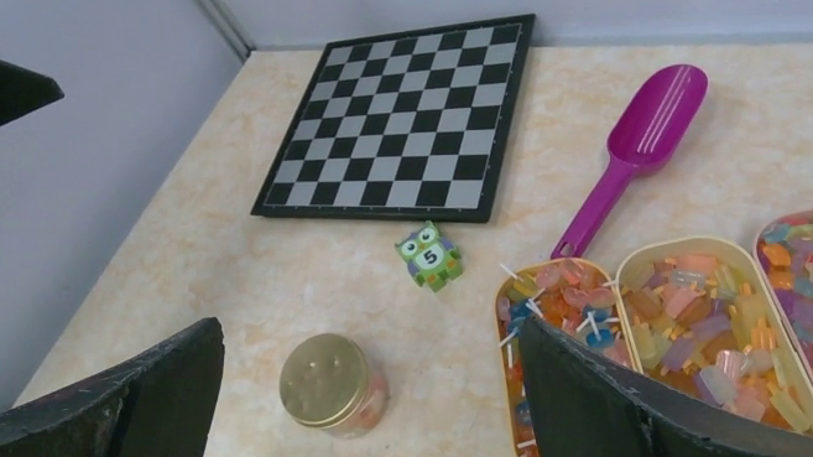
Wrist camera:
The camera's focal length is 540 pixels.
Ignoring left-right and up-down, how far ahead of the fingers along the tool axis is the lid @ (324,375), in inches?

5.6

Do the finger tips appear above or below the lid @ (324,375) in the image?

above

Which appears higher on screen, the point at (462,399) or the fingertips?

the fingertips

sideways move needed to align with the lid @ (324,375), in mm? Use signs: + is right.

-49

